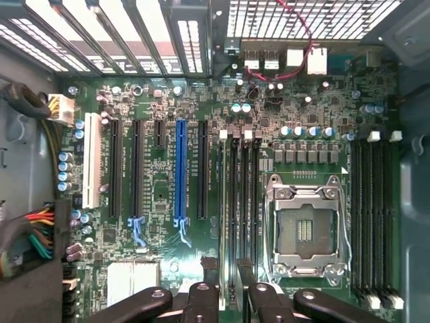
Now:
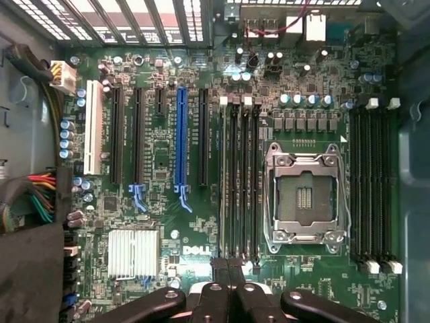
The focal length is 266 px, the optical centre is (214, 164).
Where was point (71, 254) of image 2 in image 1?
[70, 288]
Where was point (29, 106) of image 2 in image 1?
[26, 142]
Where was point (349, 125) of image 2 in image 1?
[350, 156]
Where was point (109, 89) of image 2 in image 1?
[107, 121]
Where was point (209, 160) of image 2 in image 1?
[209, 192]
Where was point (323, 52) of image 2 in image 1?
[324, 83]
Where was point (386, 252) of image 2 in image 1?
[387, 285]
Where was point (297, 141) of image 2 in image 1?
[297, 173]
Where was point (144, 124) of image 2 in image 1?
[143, 155]
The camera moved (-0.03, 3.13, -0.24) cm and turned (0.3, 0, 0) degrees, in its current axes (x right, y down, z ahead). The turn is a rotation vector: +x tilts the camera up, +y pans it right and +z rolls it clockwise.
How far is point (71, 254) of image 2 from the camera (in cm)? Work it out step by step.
Match in image 1: (70, 288)
Lens distortion: small
Without the rotation = (70, 288) rotated by (-0.3, 0, 0) degrees = (70, 290)
Disparity in y = 290 − 254 = 36 px
Pixels from centre = 290 − 164 = 126 px
Depth = (focal length × move down − pixels from centre × move ahead) ÷ disparity = (266 × 3.13 − 126 × (-0.24)) ÷ 36 = (832.58 − (-30.24)) ÷ 36 = 862.82 ÷ 36 = 24.0 cm
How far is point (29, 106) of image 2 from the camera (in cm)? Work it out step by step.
Match in image 1: (26, 142)
Lens distortion: small
Without the rotation = (26, 142) rotated by (-0.3, 0, 0) degrees = (26, 143)
Disparity in y = 143 − 106 = 37 px
Pixels from centre = 143 − 164 = -21 px
Depth = (focal length × move down − pixels from centre × move ahead) ÷ disparity = (266 × 3.13 − (-21) × (-0.24)) ÷ 37 = (832.58 − 5.04) ÷ 37 = 827.54 ÷ 37 = 22.4 cm
